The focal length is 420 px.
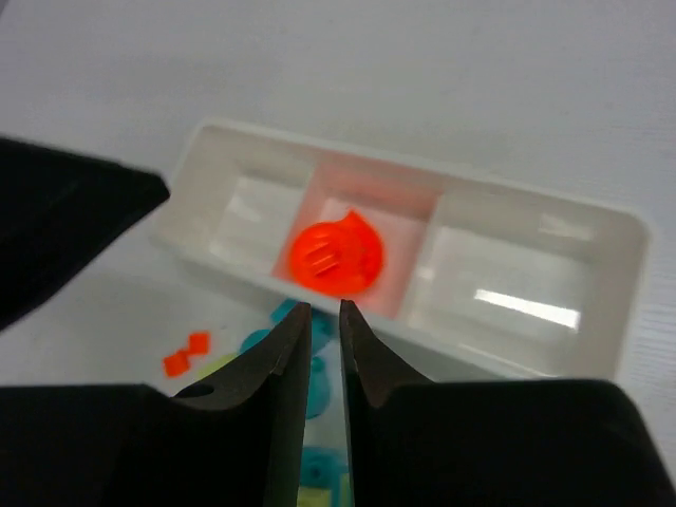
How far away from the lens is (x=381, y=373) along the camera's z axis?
0.083 metres

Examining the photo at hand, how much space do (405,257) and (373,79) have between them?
15.3 cm

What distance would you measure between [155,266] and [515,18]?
345 mm

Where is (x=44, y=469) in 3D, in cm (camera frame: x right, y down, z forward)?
(-2.1, 1.5, 3.0)

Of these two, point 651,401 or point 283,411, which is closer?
point 283,411

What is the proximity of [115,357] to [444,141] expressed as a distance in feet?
0.998

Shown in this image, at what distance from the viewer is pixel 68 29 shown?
47.5cm

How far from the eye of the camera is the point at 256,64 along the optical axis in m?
0.376

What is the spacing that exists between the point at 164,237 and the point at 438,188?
0.181 metres

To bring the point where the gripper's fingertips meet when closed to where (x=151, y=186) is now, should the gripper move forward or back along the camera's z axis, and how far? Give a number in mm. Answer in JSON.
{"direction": "forward", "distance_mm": 19}

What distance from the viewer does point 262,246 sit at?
0.316 m

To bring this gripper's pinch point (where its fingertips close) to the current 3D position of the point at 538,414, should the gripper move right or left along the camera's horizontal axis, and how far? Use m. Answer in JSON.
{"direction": "right", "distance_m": 0.021}

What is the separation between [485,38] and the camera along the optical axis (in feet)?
1.042

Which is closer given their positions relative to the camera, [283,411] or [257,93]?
[283,411]

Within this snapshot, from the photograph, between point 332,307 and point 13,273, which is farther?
point 332,307

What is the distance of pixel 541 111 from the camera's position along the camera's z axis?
0.289 metres

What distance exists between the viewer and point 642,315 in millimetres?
237

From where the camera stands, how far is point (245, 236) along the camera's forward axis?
0.323 meters

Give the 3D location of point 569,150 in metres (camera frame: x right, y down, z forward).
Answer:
(0.153, -0.071, 0.276)

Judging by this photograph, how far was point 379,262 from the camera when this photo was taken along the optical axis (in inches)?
10.19

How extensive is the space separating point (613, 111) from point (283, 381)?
298 mm

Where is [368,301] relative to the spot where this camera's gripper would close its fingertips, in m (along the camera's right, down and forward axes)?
(0.024, 0.011, 0.131)

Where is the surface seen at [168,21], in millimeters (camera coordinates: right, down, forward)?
(-178, -244, 428)

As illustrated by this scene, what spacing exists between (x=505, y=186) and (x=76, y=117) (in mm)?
428

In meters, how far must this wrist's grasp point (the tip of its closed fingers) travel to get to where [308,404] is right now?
0.124

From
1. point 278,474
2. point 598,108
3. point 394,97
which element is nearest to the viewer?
point 278,474

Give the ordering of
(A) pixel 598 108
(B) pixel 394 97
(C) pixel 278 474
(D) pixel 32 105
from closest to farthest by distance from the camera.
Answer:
1. (C) pixel 278 474
2. (A) pixel 598 108
3. (B) pixel 394 97
4. (D) pixel 32 105
